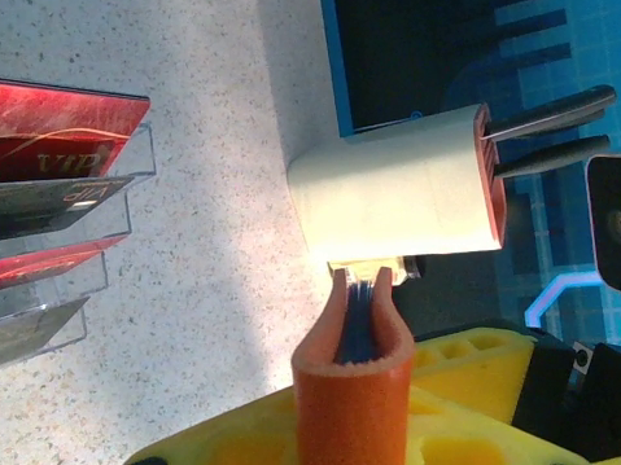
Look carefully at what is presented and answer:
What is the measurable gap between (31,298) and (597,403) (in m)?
0.27

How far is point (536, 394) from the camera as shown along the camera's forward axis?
15.0 cm

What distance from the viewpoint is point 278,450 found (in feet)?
0.23

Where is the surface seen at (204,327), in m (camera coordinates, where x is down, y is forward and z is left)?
(0.073, 0.396, 0.081)

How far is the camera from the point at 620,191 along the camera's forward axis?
132 millimetres

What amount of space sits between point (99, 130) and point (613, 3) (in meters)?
0.64

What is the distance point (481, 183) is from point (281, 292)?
0.22 metres

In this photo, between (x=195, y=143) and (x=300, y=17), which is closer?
(x=195, y=143)

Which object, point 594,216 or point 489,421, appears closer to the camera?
point 489,421

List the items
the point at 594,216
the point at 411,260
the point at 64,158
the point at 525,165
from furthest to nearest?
the point at 411,260 → the point at 525,165 → the point at 64,158 → the point at 594,216

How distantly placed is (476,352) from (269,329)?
13.34 inches

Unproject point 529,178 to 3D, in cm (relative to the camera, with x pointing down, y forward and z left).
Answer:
(-7.1, 64.1, -28.8)

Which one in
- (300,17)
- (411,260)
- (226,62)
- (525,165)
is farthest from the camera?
(300,17)

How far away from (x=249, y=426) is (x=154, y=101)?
1.134 feet

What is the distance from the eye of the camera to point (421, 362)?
0.493ft

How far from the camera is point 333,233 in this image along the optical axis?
0.54 meters

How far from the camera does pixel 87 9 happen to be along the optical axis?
332mm

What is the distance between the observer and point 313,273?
56.5 cm

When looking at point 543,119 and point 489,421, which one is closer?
point 489,421

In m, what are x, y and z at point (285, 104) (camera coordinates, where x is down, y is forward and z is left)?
(-0.141, 0.557, 0.026)

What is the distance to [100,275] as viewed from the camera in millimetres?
319

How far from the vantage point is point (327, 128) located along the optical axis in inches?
25.39

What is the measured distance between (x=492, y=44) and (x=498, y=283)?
32.1 cm
